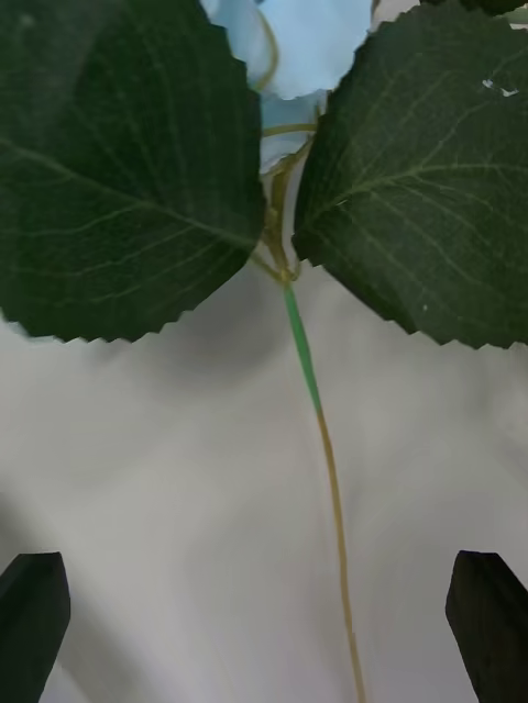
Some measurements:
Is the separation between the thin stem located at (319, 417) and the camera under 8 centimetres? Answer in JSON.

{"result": false}

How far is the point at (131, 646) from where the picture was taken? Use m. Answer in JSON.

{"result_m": 0.180}

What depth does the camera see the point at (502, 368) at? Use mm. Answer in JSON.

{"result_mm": 201}

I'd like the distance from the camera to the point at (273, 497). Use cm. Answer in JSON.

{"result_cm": 18.9}

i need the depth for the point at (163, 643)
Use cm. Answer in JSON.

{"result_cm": 18.1}

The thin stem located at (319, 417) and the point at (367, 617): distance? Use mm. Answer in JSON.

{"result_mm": 91}

